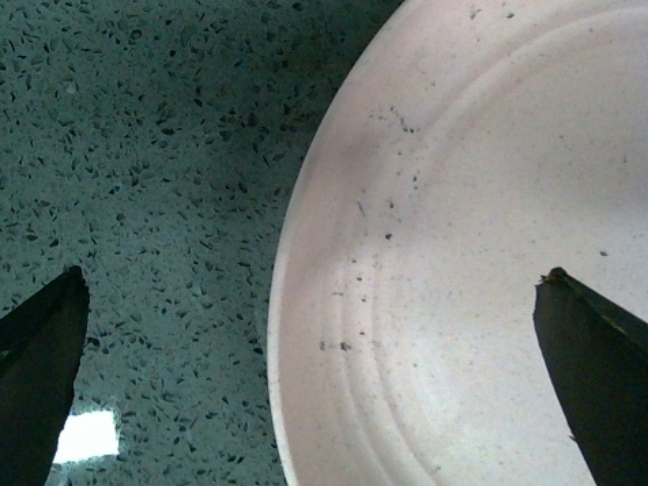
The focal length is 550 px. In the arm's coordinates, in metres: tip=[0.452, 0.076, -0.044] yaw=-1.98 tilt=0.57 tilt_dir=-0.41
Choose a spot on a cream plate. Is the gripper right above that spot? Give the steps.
Cream plate: at (508, 138)
Going straight down, the gripper lands at: (299, 274)
Gap right in the picture ≈ 0.057 m
Gap up in the picture ≈ 0.034 m
Picture right, in the arm's axes = (cos(yaw), sin(yaw)) = (cos(-1.98), sin(-1.98)) = (-0.398, -0.917)
Picture up, in the arm's axes = (-sin(yaw), cos(yaw)) = (0.917, -0.398)
Move = gap right * picture right + gap up * picture up = 0.057 * (-0.398, -0.917) + 0.034 * (0.917, -0.398) = (0.008, -0.066) m
New position = tip + move = (0.452, 0.076) + (0.008, -0.066) = (0.460, 0.010) m
Distance to move = sqrt(0.008^2 + (-0.066)^2) = 0.066 m
Lined up (within 0.02 m)? 0.066 >= 0.02, so no
